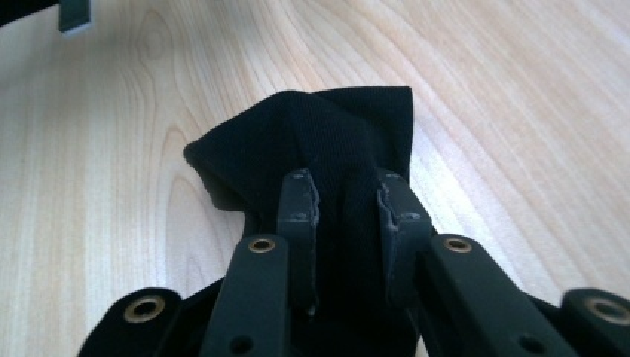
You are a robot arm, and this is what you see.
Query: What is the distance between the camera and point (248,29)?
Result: Approx. 17.9 cm.
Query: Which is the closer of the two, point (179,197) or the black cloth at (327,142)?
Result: The black cloth at (327,142).
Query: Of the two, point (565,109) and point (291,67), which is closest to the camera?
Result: Point (565,109).
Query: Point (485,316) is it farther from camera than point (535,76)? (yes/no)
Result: No.
